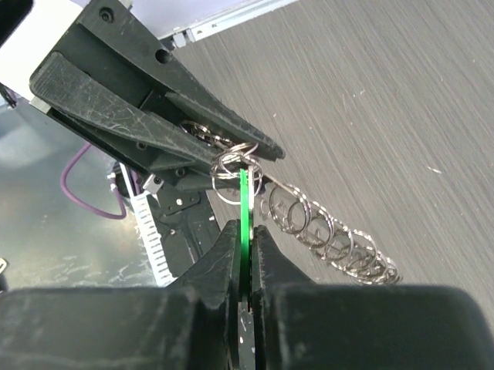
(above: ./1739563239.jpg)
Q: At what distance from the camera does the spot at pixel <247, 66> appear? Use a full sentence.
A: Relative to the camera, the spot at pixel <247, 66> sits at a depth of 25.6 in.
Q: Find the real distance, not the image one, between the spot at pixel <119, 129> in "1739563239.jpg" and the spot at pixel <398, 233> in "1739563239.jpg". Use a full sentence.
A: The estimated distance from the spot at pixel <398, 233> in "1739563239.jpg" to the spot at pixel <119, 129> in "1739563239.jpg" is 19.3 in.
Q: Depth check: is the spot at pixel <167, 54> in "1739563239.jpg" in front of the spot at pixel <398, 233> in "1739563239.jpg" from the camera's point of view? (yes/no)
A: yes
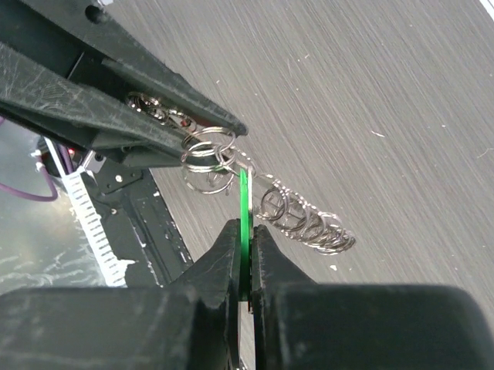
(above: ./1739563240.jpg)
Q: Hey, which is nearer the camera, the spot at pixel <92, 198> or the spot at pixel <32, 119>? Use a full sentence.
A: When the spot at pixel <92, 198> and the spot at pixel <32, 119> are compared by distance to the camera, the closer is the spot at pixel <32, 119>.
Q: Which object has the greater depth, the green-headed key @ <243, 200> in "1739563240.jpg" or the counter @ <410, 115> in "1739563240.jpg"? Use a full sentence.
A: For the green-headed key @ <243, 200> in "1739563240.jpg" versus the counter @ <410, 115> in "1739563240.jpg", the deeper object is the counter.
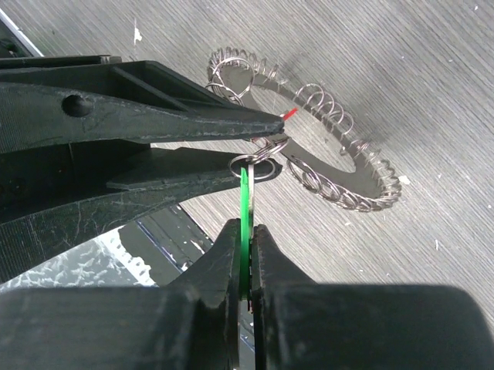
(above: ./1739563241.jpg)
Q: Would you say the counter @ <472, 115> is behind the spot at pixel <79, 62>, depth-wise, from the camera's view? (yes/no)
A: yes
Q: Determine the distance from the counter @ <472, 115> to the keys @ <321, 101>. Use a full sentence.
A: The distance of the counter @ <472, 115> from the keys @ <321, 101> is about 4.5 in.
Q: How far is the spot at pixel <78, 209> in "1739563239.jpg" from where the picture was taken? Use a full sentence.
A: The distance between the camera and the spot at pixel <78, 209> in "1739563239.jpg" comes out to 23.6 in.
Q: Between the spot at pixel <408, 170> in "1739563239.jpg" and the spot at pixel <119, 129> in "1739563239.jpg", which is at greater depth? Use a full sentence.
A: Of the two, the spot at pixel <408, 170> in "1739563239.jpg" and the spot at pixel <119, 129> in "1739563239.jpg", the farther is the spot at pixel <408, 170> in "1739563239.jpg".
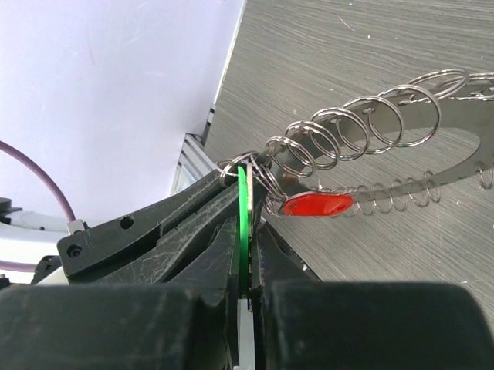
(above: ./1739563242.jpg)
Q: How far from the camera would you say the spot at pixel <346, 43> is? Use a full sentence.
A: The depth of the spot at pixel <346, 43> is 15.9 in.
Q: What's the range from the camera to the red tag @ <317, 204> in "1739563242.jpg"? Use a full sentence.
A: The photo places the red tag @ <317, 204> in "1739563242.jpg" at a depth of 7.1 in.
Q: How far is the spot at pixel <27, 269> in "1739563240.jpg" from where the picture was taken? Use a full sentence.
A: Seen from the camera, the spot at pixel <27, 269> in "1739563240.jpg" lies at a depth of 19.8 in.
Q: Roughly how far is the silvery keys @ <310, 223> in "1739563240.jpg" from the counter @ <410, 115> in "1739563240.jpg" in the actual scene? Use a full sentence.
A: The estimated distance from the counter @ <410, 115> in "1739563240.jpg" to the silvery keys @ <310, 223> in "1739563240.jpg" is 20.7 in.
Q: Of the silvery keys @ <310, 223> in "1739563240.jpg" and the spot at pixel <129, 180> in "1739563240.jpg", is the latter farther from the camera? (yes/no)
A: yes
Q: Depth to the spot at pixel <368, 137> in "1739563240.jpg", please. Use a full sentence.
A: In camera coordinates, the spot at pixel <368, 137> in "1739563240.jpg" has a depth of 22.5 in.
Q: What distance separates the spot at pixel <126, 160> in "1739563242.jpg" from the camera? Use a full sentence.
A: Seen from the camera, the spot at pixel <126, 160> in "1739563242.jpg" lies at a depth of 28.4 in.
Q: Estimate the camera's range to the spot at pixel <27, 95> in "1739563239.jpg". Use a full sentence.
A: The spot at pixel <27, 95> in "1739563239.jpg" appears at a camera distance of 6.9 in.
